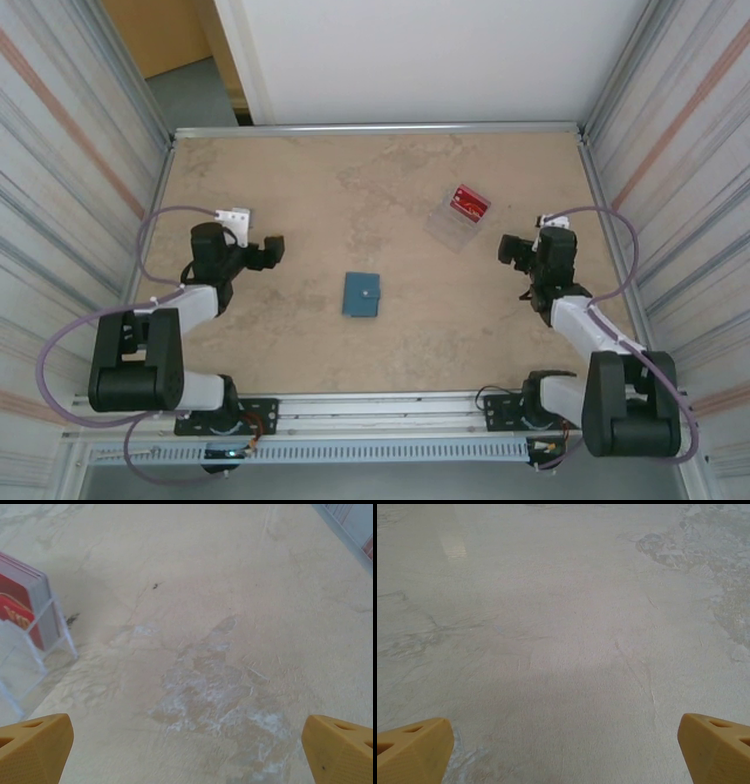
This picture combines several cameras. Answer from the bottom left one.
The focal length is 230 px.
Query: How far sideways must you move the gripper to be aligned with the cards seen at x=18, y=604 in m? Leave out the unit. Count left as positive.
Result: 0.120
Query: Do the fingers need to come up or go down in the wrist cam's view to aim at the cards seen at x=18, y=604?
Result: up
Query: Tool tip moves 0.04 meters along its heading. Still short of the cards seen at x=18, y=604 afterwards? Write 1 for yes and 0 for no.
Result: 1
